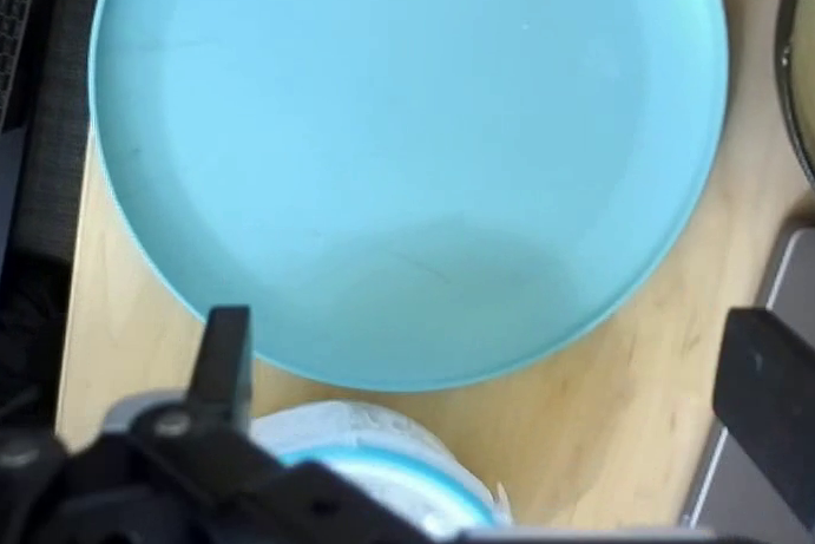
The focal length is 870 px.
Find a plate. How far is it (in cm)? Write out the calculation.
Pixel: (407, 72)
Edge pixels: (90, 102), (725, 102)
Size in pixels = 725 - 90 = 635 px
Actual size: about 27.0 cm
Depth = focal length * actual size / size in pixels = 870 * 27.0 / 635 = 37.0 cm
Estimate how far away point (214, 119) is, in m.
0.385
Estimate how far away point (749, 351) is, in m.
0.147
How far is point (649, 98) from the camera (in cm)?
37.5
